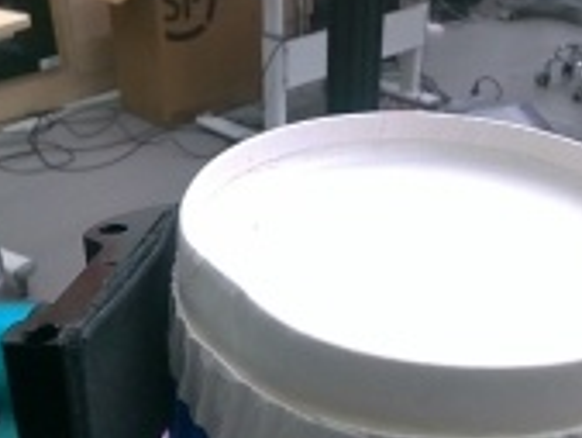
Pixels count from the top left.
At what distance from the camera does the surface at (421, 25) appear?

approximately 278 cm

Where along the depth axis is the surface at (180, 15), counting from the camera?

approximately 256 cm

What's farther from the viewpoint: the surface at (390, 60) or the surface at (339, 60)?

the surface at (390, 60)

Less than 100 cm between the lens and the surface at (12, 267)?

nope

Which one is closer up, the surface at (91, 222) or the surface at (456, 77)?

the surface at (91, 222)

